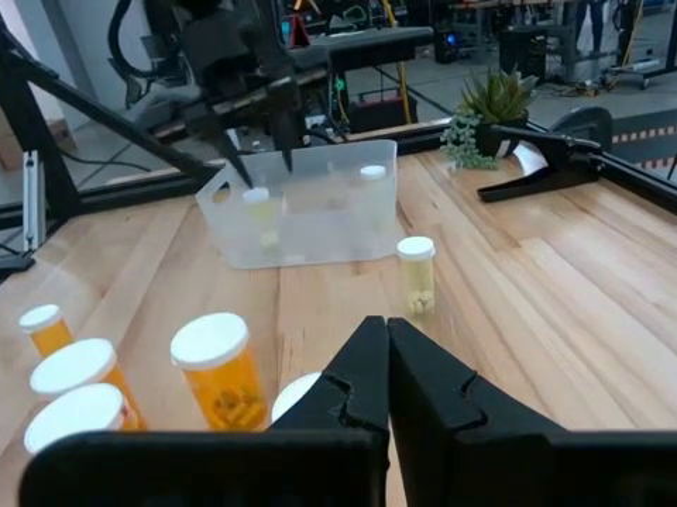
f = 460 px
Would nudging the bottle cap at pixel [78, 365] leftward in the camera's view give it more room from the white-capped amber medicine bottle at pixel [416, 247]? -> Yes
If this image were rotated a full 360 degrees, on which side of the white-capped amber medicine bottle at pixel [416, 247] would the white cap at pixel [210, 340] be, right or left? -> Left
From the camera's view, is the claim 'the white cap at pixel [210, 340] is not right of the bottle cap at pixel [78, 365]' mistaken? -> Yes
